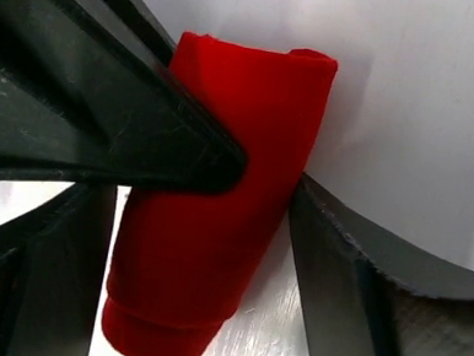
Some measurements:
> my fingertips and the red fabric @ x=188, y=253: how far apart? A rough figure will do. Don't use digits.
Three centimetres.
